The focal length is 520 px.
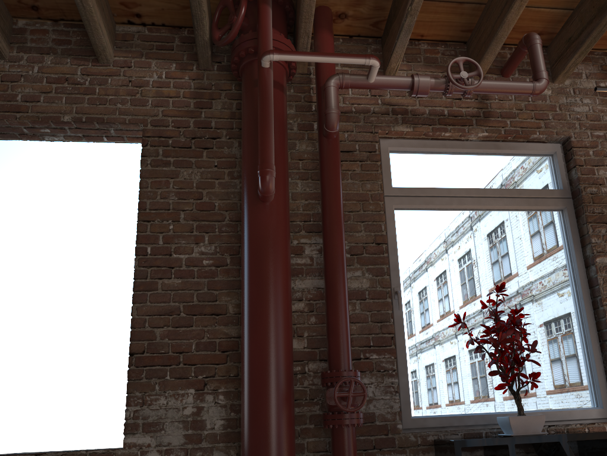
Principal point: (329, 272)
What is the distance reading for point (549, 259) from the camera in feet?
10.7

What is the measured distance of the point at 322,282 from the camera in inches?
116

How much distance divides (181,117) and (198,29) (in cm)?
50

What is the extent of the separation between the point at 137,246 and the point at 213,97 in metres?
1.03

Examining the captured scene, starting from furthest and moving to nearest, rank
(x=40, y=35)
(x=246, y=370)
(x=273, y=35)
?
1. (x=40, y=35)
2. (x=273, y=35)
3. (x=246, y=370)

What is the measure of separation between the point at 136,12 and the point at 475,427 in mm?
3146

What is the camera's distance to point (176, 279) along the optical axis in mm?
2839

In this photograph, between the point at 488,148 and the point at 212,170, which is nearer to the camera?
the point at 212,170

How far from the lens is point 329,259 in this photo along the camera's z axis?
2.73 metres

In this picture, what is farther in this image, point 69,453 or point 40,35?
point 40,35

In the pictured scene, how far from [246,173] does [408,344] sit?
132 cm

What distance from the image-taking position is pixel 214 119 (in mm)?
3140

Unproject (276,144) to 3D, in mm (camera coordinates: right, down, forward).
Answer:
(-288, -691, 2812)

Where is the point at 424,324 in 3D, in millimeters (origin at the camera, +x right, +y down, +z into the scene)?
(552, 297, 3043)

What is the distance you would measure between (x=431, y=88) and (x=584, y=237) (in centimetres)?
137

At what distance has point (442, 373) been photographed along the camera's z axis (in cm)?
298

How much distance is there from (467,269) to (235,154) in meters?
1.55

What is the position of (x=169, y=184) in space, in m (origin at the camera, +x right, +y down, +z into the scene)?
(-0.91, -0.50, 2.98)

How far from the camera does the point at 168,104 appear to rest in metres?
3.12

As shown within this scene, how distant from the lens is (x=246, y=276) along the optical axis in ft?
8.59

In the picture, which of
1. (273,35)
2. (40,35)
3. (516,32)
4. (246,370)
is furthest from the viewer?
(516,32)

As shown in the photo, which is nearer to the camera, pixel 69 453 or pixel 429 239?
pixel 69 453

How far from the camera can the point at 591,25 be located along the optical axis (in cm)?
314
